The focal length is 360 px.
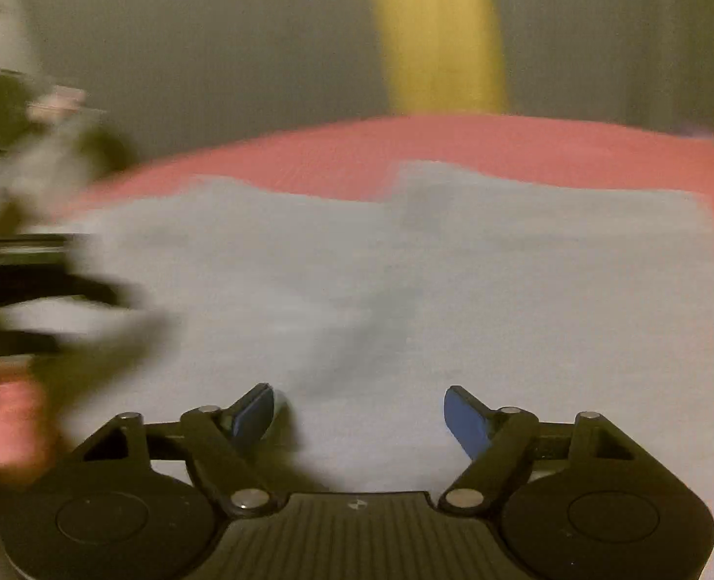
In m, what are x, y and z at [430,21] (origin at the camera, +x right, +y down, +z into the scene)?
(0.194, -0.730, 0.777)

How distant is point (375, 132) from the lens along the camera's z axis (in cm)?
35.9

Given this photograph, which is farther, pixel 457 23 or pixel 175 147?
pixel 175 147

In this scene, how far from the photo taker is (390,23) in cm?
80.8

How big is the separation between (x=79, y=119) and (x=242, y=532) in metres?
1.647

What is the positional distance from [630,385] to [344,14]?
1.076 m

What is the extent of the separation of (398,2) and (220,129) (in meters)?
0.720

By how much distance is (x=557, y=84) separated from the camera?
0.797 meters

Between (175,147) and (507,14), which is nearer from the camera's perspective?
(507,14)

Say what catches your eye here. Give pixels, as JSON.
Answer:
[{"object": "pants", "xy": [450, 288]}]

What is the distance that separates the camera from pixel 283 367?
159mm

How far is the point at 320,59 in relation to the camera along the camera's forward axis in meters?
0.909

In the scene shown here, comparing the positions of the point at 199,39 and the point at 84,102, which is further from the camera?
the point at 84,102

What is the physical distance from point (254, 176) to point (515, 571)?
365 millimetres

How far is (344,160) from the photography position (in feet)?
1.042

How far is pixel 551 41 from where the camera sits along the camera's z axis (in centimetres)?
71.7

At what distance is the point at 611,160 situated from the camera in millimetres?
256

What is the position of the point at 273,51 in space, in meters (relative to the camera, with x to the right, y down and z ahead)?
(-0.251, -0.717, 0.908)
